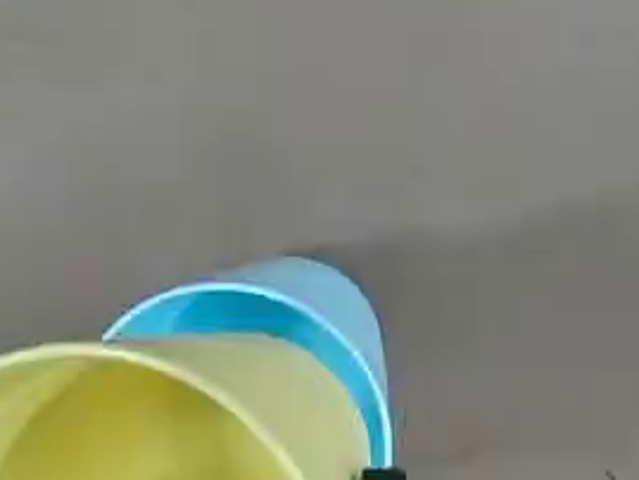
depth of pixel x=504, y=276
(Unit: centimeters) Answer in a sentence.
=> It's 29.1 centimeters away.
which of pixel x=352, y=376 and pixel x=471, y=3 does the camera see from farther away
Tell me briefly.
=> pixel x=471, y=3
Does pixel x=424, y=450 fall at a range of less than 20 centimeters from the camera? Answer yes or no.
=> no
Depth difference? pixel x=450, y=329 vs. pixel x=326, y=478. (Unit: centimeters) Tell me briefly.
=> Just about 16.0 centimeters.
What distance is there between pixel x=502, y=112 and pixel x=504, y=276 in centimeters? Tell me briefly.
=> Roughly 5.2 centimeters in a straight line.
